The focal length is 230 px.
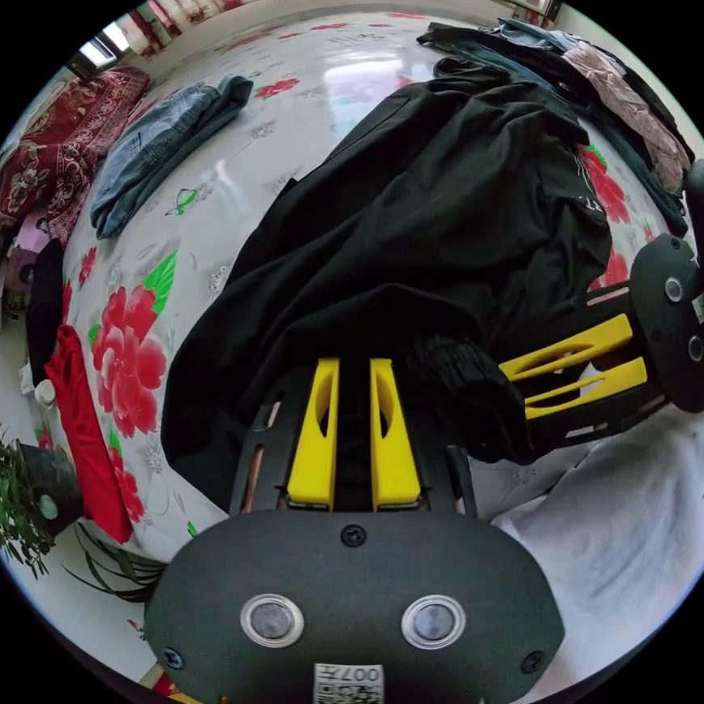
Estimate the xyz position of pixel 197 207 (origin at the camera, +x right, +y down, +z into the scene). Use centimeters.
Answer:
(-16.9, -15.8, 18.6)

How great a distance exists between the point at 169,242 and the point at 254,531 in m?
0.281

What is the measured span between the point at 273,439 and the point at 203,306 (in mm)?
163

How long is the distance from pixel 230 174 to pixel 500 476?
0.396 meters

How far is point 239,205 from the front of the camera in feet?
0.591

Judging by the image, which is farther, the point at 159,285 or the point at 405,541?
the point at 159,285

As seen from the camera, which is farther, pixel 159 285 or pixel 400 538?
pixel 159 285

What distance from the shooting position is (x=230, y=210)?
0.181 m

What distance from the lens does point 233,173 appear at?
18.5cm

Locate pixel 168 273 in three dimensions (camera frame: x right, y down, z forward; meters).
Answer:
(-0.190, -0.081, 0.183)

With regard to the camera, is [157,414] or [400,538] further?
[157,414]

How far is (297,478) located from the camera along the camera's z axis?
0.063 m

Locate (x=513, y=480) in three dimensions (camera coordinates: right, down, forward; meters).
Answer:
(0.139, 0.110, 0.146)

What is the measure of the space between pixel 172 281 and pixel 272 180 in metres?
0.140

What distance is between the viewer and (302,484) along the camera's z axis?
0.062 m

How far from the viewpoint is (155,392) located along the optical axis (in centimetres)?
17.9

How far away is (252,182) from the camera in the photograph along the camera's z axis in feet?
0.595

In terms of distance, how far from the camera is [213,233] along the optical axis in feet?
0.592

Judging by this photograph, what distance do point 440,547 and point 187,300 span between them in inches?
9.56

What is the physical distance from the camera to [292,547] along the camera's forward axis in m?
0.041

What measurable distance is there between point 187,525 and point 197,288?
9.96 inches
